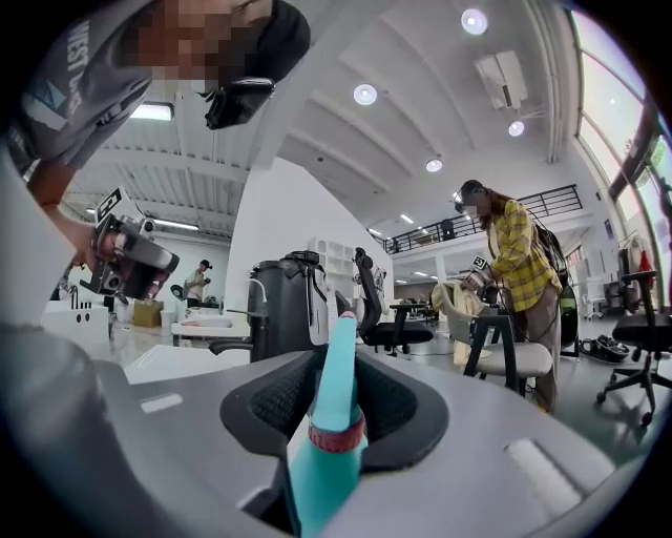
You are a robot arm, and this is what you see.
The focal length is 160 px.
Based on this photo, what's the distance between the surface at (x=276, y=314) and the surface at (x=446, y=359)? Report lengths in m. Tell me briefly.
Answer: The distance is about 2.02 meters.
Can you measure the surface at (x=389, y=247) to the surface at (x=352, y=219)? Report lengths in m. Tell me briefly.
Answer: approx 4.39 meters
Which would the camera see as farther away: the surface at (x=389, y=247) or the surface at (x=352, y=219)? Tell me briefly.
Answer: The more distant is the surface at (x=389, y=247).
